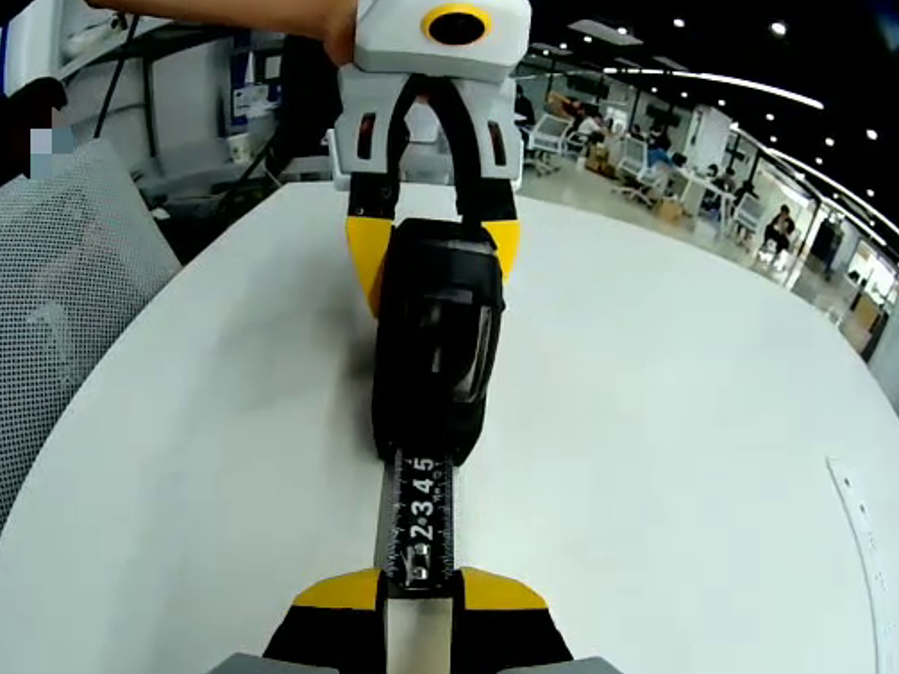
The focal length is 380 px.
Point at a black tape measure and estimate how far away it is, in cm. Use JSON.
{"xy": [419, 558], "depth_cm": 12.1}
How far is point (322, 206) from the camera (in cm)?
39.5
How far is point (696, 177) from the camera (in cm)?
313.8
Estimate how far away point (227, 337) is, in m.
0.216
